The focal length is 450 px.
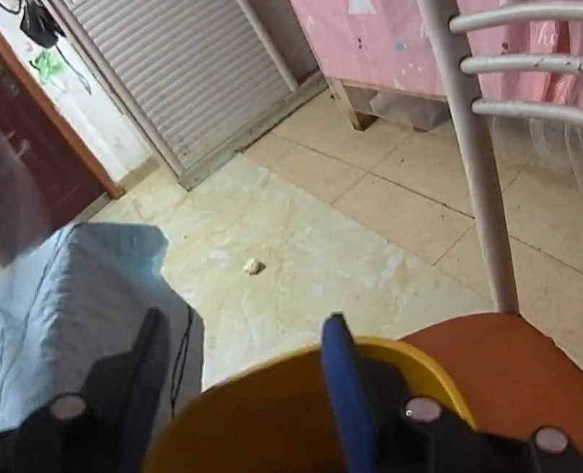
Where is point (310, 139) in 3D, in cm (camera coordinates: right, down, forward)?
(8.8, -42.7, 193.4)

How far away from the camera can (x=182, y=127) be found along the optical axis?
2.02m

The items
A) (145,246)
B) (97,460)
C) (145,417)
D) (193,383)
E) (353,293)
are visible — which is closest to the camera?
(97,460)

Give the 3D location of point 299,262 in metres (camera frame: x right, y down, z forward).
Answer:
(0.024, 0.081, 1.383)

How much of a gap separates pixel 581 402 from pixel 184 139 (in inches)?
78.04

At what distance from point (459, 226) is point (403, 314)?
310 millimetres

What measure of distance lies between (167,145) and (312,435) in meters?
1.88

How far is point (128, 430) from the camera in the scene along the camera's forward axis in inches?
3.08

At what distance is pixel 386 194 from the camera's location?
4.663ft

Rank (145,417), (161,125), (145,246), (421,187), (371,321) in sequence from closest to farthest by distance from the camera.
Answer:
(145,417)
(145,246)
(371,321)
(421,187)
(161,125)

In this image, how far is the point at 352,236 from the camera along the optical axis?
1351mm

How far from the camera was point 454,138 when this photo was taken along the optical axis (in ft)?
4.75

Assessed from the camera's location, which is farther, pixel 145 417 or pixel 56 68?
pixel 56 68

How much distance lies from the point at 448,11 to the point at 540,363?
341mm

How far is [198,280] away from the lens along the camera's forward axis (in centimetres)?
156.5

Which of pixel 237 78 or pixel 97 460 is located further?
pixel 237 78

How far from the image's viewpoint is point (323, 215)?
1.49 m

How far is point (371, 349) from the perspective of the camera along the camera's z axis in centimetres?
26.4

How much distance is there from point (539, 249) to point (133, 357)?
3.610ft

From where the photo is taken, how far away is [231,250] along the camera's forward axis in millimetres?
1602

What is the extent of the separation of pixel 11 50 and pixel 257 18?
138.8cm

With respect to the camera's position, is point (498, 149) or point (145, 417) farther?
point (498, 149)

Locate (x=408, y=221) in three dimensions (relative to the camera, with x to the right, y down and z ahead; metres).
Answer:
(0.345, -0.042, 1.283)
